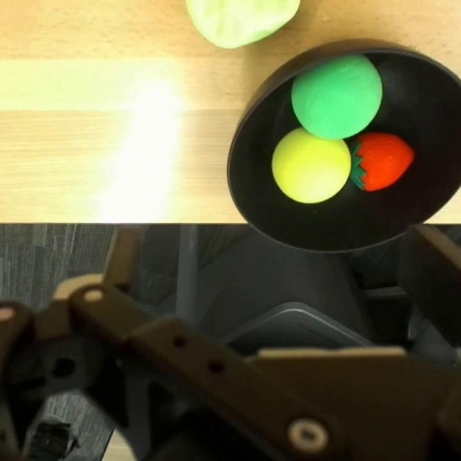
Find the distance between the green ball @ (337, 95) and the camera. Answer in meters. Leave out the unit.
0.295
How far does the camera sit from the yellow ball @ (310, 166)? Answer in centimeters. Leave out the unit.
33.6
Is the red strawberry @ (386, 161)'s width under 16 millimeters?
no
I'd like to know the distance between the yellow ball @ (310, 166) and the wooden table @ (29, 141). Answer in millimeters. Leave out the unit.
233
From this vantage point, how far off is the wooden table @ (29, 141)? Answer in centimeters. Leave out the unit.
39.6
